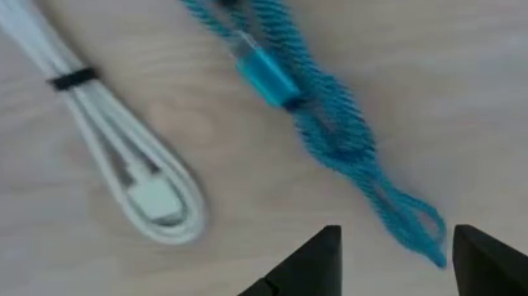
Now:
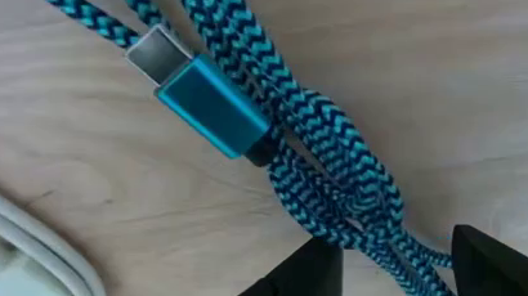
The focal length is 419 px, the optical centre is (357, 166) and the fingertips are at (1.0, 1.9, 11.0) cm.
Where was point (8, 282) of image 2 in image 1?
[151, 191]
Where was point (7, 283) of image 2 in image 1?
[150, 192]
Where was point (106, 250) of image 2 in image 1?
[208, 176]
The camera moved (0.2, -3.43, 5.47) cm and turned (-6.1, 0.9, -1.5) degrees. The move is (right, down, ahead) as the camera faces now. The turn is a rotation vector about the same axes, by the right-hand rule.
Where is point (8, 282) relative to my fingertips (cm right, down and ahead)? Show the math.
In image 1: (151, 191)
Lens distortion: small
Without the rotation = (151, 191) rotated by (6.1, -0.9, 1.5) degrees = (143, 141)
Disparity in y = 141 - 282 = -141 px
Pixels from centre = 141 - 166 = -25 px
Depth = (focal length * move down - pixels from centre * move ahead) / disparity = (419 * (-3.43) - (-25) * 5.47) / (-141) = (-1437.17 - (-136.75)) / (-141) = -1300.42 / (-141) = 9.2 cm
Right of the camera = (x - centre x) * depth / focal length = (8 - 357) * 9.2 / 419 = -7.7 cm
Down from the camera = (y - centre y) * depth / focal length = (282 - 166) * 9.2 / 419 = 2.5 cm
Offset = (right, down, depth) - fingertips = (-7.7, 2.5, 9.2) - (1.0, 1.9, 11.0) = (-8.7, 0.6, -1.8) cm
If I closed now, would that point be between the fingertips? no
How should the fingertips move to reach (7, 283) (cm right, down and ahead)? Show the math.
In image 1: (150, 192)
Lens distortion: small
Without the rotation = (150, 192) rotated by (6.1, -0.9, 1.5) degrees = (142, 142)
Disparity in y = 142 - 283 = -141 px
Pixels from centre = 142 - 166 = -24 px
Depth = (focal length * move down - pixels from centre * move ahead) / disparity = (419 * (-3.43) - (-24) * 5.47) / (-141) = (-1437.17 - (-131.28)) / (-141) = -1305.89 / (-141) = 9.3 cm
Right of the camera = (x - centre x) * depth / focal length = (7 - 357) * 9.3 / 419 = -7.8 cm
Down from the camera = (y - centre y) * depth / focal length = (283 - 166) * 9.3 / 419 = 2.6 cm
Offset = (right, down, depth) - fingertips = (-7.8, 2.6, 9.3) - (1.0, 1.9, 11.0) = (-8.8, 0.7, -1.7) cm
If I closed now, would that point be between the fingertips? no
